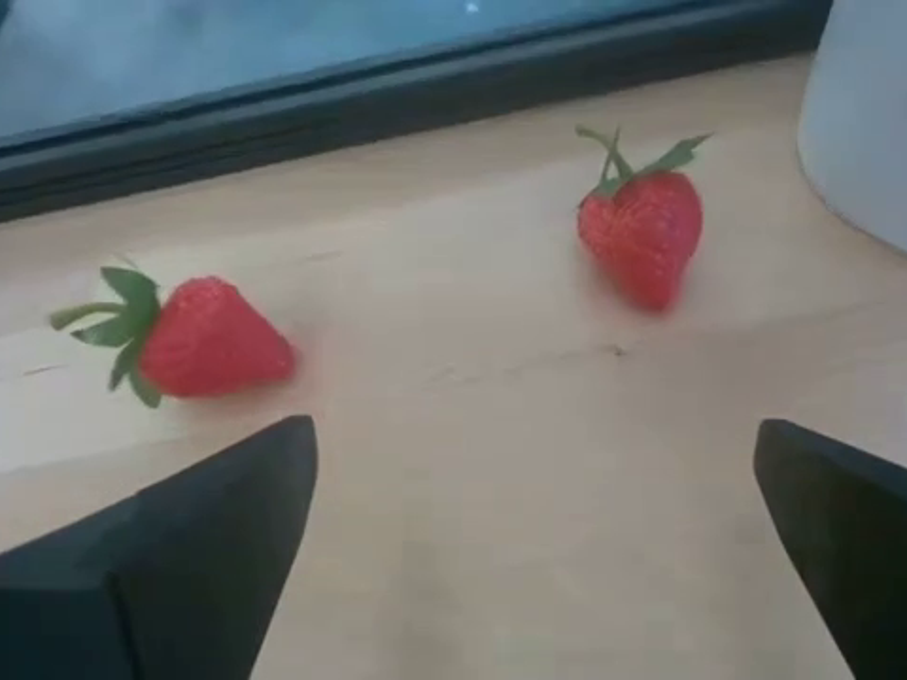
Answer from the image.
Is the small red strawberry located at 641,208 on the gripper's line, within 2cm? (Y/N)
N
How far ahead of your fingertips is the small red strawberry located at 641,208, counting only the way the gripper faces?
5.8cm or so.
